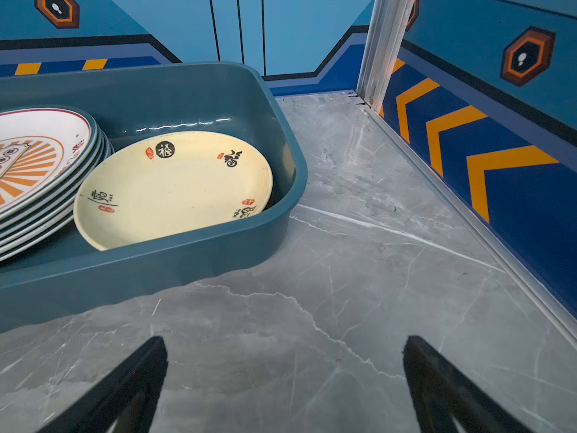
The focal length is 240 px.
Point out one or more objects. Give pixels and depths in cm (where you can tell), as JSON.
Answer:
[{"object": "orange sunburst", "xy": [2, 169], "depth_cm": 20.3}, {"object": "dark teal plastic bin", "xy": [133, 270]}, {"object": "cream plate", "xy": [174, 188], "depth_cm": 22.3}]

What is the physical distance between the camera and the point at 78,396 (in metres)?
0.143

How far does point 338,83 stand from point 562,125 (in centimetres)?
32.0

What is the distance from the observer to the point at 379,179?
0.275 m

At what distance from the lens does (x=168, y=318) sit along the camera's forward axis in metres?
0.172

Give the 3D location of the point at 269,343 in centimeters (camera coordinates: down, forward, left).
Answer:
(7.9, 16.4, 1.3)

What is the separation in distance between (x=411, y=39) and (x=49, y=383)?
527mm

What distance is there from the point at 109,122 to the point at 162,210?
169 mm

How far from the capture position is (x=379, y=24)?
38.4 centimetres

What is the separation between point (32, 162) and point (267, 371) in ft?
0.848

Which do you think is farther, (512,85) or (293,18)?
(293,18)

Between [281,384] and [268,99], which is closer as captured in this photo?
[281,384]

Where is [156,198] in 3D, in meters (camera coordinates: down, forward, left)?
(-0.015, 0.214, 0.118)

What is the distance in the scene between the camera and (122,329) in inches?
6.55

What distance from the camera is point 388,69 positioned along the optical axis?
0.414m

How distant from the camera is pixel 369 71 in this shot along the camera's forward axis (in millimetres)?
430

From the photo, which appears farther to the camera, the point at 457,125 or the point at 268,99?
the point at 457,125

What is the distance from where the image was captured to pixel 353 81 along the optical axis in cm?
45.8
